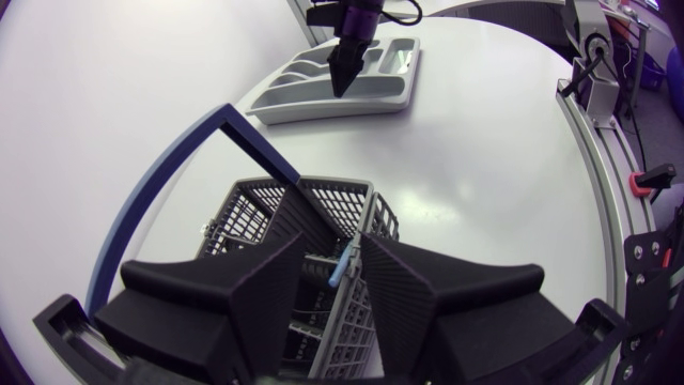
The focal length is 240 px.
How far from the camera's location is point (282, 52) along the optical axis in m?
1.01

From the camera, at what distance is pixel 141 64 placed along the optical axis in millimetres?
472

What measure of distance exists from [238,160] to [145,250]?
1.141 feet

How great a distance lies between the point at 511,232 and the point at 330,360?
213mm

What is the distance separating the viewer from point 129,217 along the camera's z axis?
8.1 centimetres

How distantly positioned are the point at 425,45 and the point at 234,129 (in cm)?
56.3

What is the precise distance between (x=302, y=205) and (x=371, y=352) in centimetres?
15.7

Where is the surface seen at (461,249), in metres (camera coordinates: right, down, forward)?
(0.133, 0.078, 0.216)

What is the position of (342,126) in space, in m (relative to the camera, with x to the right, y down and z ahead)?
(0.019, -0.085, 0.425)

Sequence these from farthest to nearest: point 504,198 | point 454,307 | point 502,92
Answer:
1. point 502,92
2. point 504,198
3. point 454,307

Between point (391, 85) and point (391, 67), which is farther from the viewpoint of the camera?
point (391, 67)

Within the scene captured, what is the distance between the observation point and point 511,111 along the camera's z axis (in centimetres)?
29.0

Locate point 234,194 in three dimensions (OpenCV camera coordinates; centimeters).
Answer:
(-9.9, 2.0, 23.1)

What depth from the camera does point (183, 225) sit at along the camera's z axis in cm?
44.7

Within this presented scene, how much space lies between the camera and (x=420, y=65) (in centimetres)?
46.2

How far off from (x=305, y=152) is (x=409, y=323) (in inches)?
15.17

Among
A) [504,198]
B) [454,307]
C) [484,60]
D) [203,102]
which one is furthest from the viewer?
[203,102]

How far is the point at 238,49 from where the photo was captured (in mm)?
793

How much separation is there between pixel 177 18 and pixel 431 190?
2.789ft

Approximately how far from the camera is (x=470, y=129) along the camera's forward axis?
0.997 ft

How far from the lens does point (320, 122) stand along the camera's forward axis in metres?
0.46

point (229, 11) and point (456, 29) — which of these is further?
point (229, 11)
